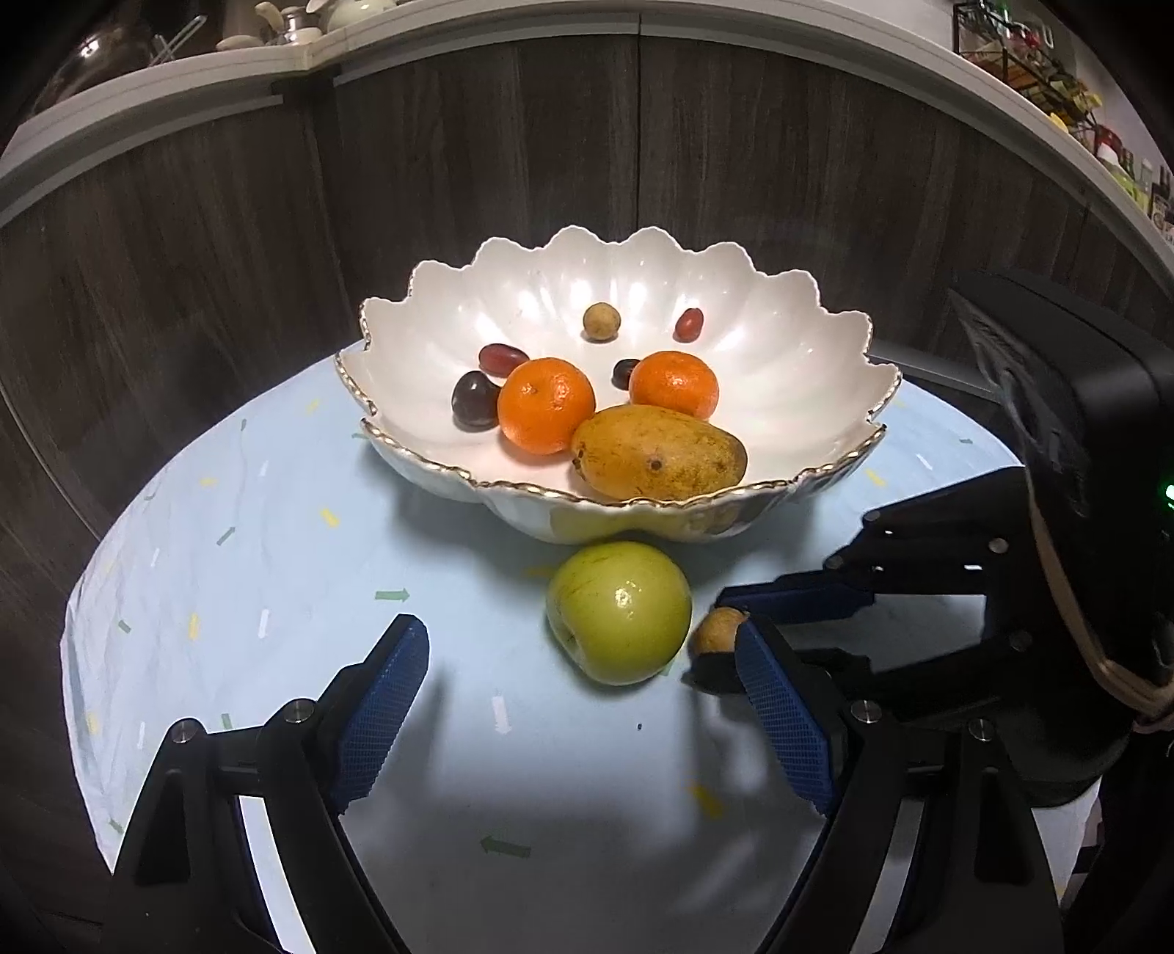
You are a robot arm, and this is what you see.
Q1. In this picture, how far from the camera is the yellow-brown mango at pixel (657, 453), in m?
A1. About 0.173m from the camera.

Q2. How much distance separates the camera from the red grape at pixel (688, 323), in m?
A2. Around 0.294m.

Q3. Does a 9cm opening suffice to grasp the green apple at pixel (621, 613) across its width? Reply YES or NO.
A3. YES

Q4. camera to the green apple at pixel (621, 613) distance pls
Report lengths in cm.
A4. About 12.7cm from the camera.

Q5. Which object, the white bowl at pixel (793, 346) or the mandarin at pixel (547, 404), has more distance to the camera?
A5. The more distant is the white bowl.

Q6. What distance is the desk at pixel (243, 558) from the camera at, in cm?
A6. About 18.4cm from the camera.

